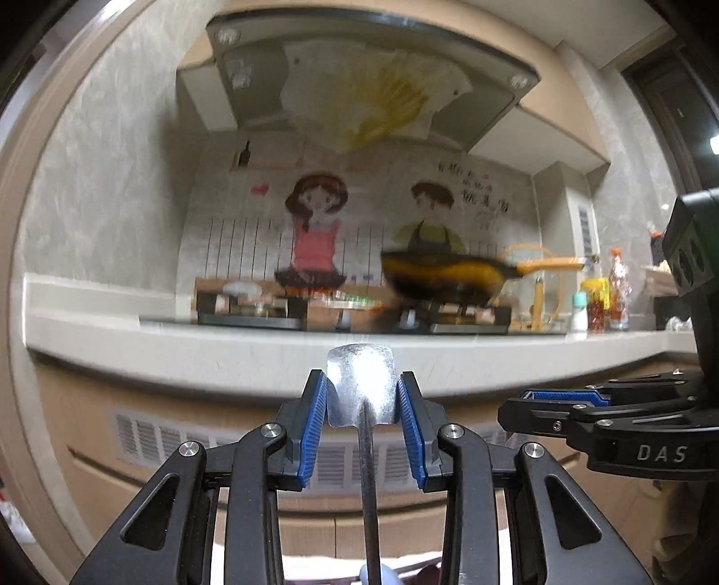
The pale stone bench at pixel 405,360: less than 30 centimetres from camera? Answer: yes
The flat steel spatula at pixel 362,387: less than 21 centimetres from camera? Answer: yes
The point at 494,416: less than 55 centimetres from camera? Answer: yes
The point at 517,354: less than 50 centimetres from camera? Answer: yes
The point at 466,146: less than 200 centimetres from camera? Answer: yes
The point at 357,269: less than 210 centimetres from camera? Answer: yes
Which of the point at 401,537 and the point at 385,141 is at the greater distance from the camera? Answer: the point at 385,141
